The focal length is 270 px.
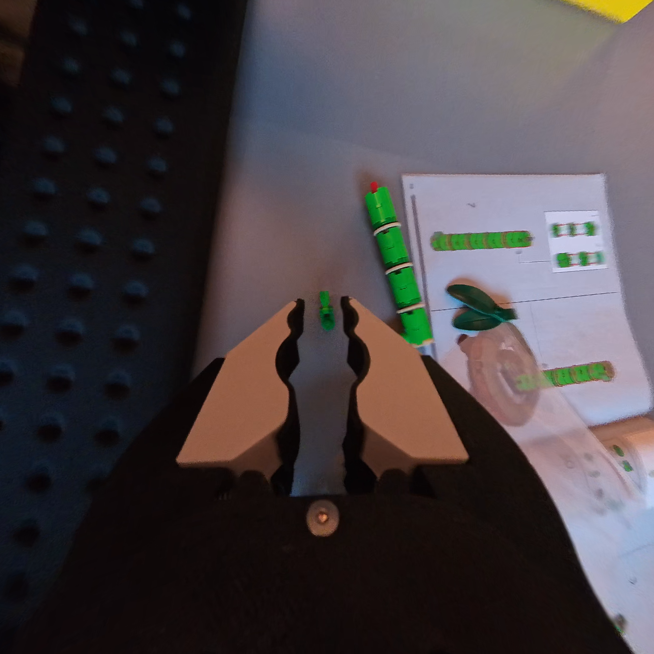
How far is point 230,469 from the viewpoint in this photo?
63 mm

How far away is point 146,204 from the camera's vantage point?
5.48 inches

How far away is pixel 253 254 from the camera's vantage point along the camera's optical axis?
16.8 centimetres

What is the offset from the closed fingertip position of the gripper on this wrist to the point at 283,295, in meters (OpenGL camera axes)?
(-0.025, 0.007, -0.017)

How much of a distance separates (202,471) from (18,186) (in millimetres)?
167

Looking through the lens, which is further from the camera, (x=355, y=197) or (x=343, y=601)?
(x=355, y=197)

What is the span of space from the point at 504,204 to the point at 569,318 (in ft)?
0.325

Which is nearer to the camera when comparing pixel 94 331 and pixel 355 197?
pixel 94 331

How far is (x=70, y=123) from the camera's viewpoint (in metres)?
0.135

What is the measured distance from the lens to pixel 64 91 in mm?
136

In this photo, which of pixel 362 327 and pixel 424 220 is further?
pixel 424 220

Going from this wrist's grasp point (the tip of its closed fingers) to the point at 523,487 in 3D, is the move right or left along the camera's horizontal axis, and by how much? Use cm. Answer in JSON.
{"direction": "right", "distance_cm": 4.3}

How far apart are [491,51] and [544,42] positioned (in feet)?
0.174

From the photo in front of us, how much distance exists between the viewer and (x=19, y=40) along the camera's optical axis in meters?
0.148

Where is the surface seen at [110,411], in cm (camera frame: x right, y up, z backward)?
(-10.2, -4.0, -12.9)

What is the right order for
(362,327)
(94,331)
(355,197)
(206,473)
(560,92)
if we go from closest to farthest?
1. (206,473)
2. (362,327)
3. (94,331)
4. (355,197)
5. (560,92)

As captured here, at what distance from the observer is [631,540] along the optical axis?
0.203 metres

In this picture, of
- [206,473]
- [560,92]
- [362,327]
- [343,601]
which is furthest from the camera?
[560,92]

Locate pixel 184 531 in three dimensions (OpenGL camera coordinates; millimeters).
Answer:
(-25, -36, -48)

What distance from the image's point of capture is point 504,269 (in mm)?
201

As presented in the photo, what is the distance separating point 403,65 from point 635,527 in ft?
1.249

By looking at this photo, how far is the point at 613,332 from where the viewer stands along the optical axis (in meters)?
0.213

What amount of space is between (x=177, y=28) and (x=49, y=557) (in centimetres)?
26.6

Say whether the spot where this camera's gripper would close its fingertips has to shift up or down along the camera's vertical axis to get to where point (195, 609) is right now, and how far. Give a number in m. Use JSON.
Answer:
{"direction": "down", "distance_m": 0.055}

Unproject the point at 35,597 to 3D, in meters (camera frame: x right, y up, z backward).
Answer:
(-0.124, -0.116, -0.117)

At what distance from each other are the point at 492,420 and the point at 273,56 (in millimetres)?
241

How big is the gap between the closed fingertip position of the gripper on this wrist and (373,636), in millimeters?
128
